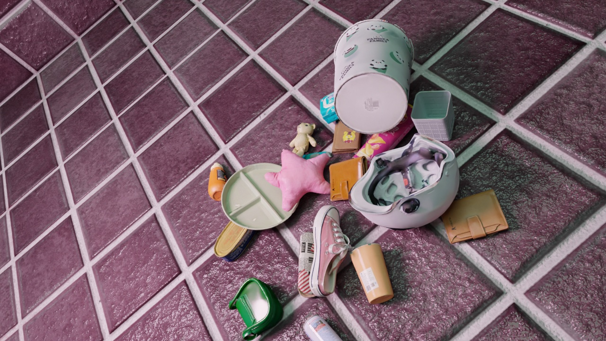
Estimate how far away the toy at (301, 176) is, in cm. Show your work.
Edge pixels: (266, 180), (326, 180)
Physical size parallel to the image plane ≈ 16.8 cm
Size in pixels = 326 - 266 = 60 px
Focal length ≈ 430 px
Depth = focal length · physical size / size in pixels = 430 · 16.8 / 60 = 120.4 cm
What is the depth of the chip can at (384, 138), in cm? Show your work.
Edge pixels: (353, 158), (412, 109)
Physical size parallel to the image plane ≈ 20.9 cm
Size in pixels = √((412 - 353)² + (158 - 109)²) = 77 px
Depth = focal length · physical size / size in pixels = 430 · 20.9 / 77 = 116.7 cm
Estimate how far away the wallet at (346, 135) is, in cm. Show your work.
Edge pixels: (339, 120), (339, 153)
Physical size parallel to the image plane ≈ 9.5 cm
Size in pixels = 153 - 120 = 33 px
Depth = focal length · physical size / size in pixels = 430 · 9.5 / 33 = 123.8 cm
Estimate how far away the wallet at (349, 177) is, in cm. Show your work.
Edge pixels: (348, 159), (348, 199)
Physical size parallel to the image plane ≈ 10.6 cm
Size in pixels = 199 - 159 = 40 px
Depth = focal length · physical size / size in pixels = 430 · 10.6 / 40 = 114.0 cm
